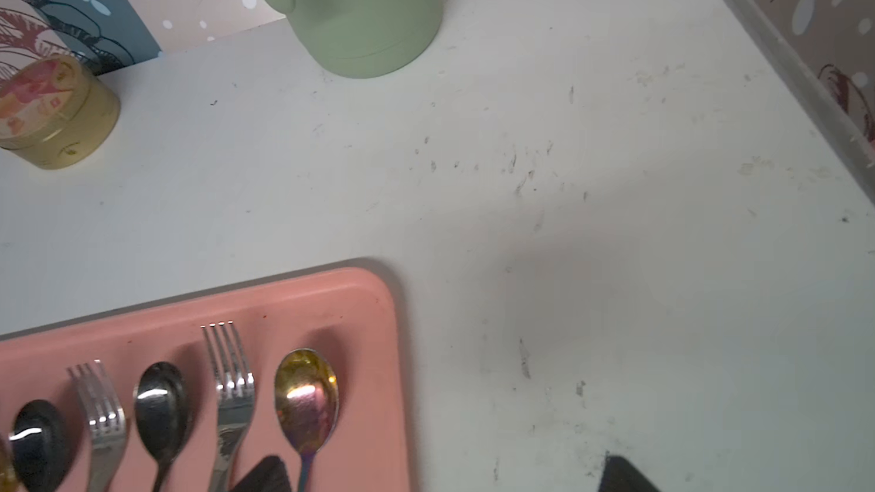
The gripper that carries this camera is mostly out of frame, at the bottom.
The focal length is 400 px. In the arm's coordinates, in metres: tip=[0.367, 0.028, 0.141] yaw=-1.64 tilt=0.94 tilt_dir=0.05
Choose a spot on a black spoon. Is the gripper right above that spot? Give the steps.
Black spoon: pixel (40, 443)
Spot straight below the gripper: (482, 471)
Offset right in the image: about -0.267 m
Offset up in the image: about 0.013 m
Image right, in the arm's axes = (cos(yaw), sin(yaw)) = (cos(-1.64), sin(-1.64)) = (-0.069, -0.998)
Image up, in the arm's axes = (-sin(yaw), cos(yaw)) = (0.998, -0.069)
Move = offset right * image right + offset up * image up = -0.267 * (-0.069, -0.998) + 0.013 * (0.998, -0.069) = (0.031, 0.266) m
New position = tip + move = (0.367, 0.028) + (0.031, 0.266) = (0.398, 0.294) m
Length of the move = sqrt(0.031^2 + 0.266^2) = 0.268 m
Lined up (within 0.02 m)? 0.268 >= 0.02, so no
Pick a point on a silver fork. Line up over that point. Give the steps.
Silver fork: pixel (99, 401)
Spot straight below the gripper: (482, 471)
Offset right in the image: about -0.250 m
Offset up in the image: about 0.036 m
Image right, in the arm's axes = (cos(yaw), sin(yaw)) = (cos(-1.64), sin(-1.64)) = (-0.069, -0.998)
Image up, in the arm's axes = (-sin(yaw), cos(yaw)) = (0.998, -0.069)
Move = offset right * image right + offset up * image up = -0.250 * (-0.069, -0.998) + 0.036 * (0.998, -0.069) = (0.053, 0.247) m
New position = tip + move = (0.367, 0.028) + (0.053, 0.247) = (0.420, 0.275) m
Length of the move = sqrt(0.053^2 + 0.247^2) = 0.253 m
Already lined up (within 0.02 m)? 0.253 >= 0.02, so no
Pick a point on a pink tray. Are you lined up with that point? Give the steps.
Pink tray: pixel (330, 311)
Spot straight below the gripper: (482, 471)
Offset right in the image: about -0.096 m
Offset up in the image: about 0.087 m
Image right, in the arm's axes = (cos(yaw), sin(yaw)) = (cos(-1.64), sin(-1.64)) = (-0.069, -0.998)
Image up, in the arm's axes = (-sin(yaw), cos(yaw)) = (0.998, -0.069)
Move = offset right * image right + offset up * image up = -0.096 * (-0.069, -0.998) + 0.087 * (0.998, -0.069) = (0.093, 0.090) m
New position = tip + move = (0.367, 0.028) + (0.093, 0.090) = (0.460, 0.118) m
Length of the move = sqrt(0.093^2 + 0.090^2) = 0.129 m
Lined up (within 0.02 m)? 0.129 >= 0.02, so no
